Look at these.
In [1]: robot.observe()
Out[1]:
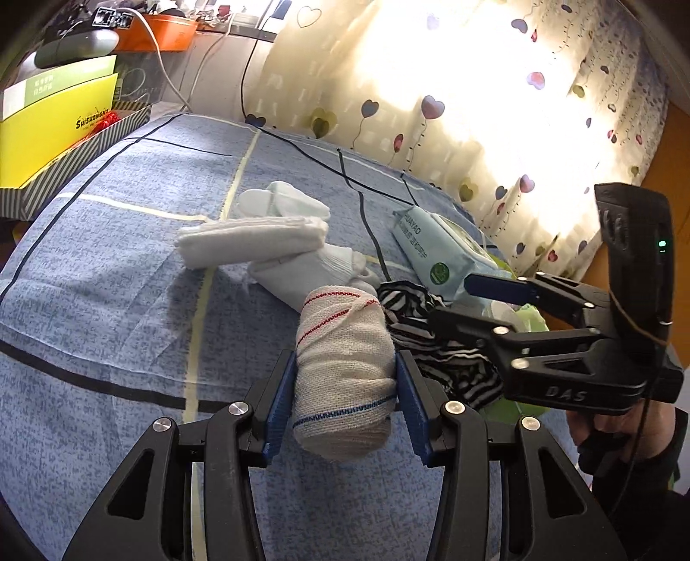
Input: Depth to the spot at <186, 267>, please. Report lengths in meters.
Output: 0.166 metres.
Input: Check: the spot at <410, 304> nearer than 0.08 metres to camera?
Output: Nope.
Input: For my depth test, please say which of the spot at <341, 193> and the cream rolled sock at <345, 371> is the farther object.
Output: The spot at <341, 193>.
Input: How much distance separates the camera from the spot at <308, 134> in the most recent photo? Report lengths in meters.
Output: 0.512 metres.
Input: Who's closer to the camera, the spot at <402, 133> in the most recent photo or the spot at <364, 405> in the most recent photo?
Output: The spot at <364, 405> in the most recent photo.
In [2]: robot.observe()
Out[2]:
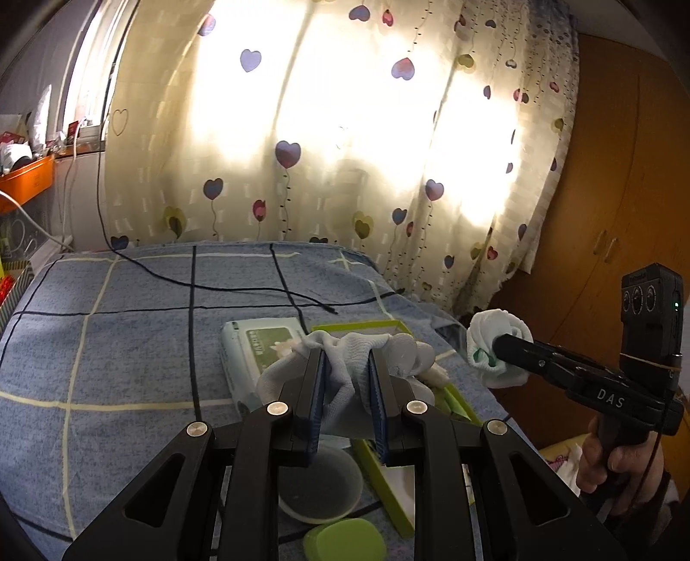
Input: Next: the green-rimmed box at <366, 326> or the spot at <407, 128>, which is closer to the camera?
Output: The green-rimmed box at <366, 326>.
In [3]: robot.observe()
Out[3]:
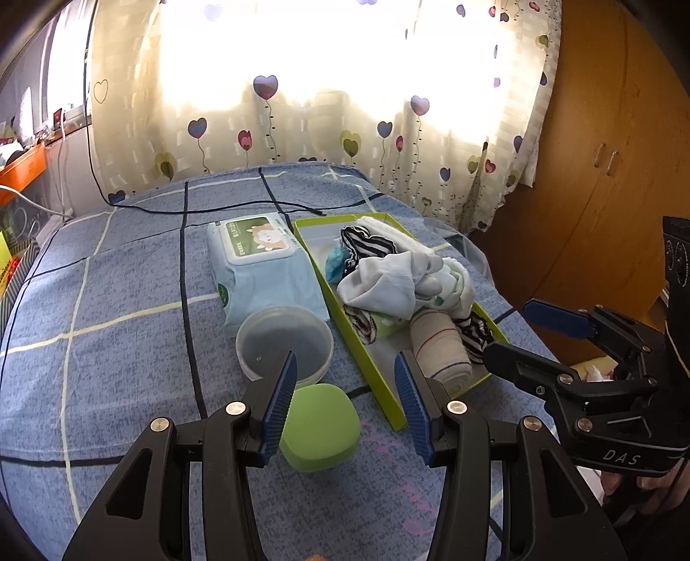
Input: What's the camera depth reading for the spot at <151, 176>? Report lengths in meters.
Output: 0.436 metres.
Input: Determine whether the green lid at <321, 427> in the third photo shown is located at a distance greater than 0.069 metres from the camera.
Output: Yep.
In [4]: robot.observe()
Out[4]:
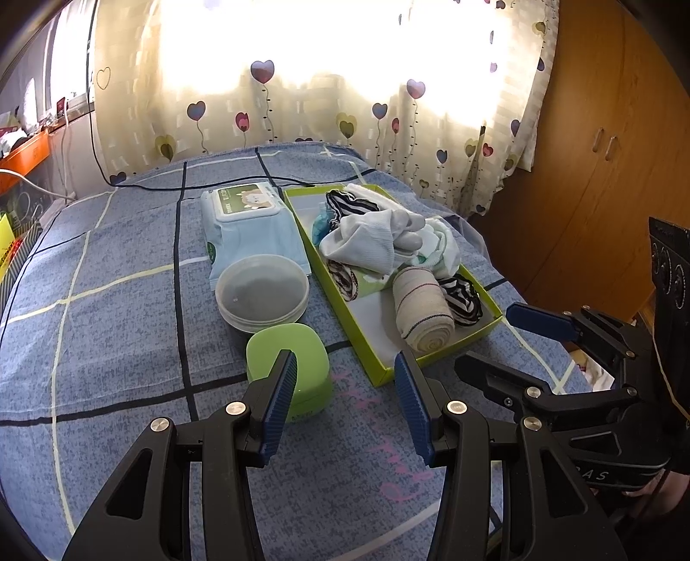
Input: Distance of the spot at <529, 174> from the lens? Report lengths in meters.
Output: 0.735 metres.
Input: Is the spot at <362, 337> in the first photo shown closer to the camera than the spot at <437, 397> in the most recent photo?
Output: Nope.
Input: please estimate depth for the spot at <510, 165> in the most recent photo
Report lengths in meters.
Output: 0.744 metres.
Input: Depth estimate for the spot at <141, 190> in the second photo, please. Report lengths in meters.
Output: 0.372 metres.
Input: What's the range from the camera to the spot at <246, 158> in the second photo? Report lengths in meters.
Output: 0.473 metres.
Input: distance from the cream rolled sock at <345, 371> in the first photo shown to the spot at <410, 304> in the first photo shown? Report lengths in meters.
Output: 0.115 metres.
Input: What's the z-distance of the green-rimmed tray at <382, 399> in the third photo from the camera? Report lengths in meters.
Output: 0.206 metres.
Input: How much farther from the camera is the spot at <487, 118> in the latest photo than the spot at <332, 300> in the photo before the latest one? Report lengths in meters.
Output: 0.418 metres.
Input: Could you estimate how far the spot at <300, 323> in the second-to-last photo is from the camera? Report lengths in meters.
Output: 0.194 metres.
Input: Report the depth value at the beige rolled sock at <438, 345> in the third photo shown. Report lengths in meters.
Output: 0.212 metres.
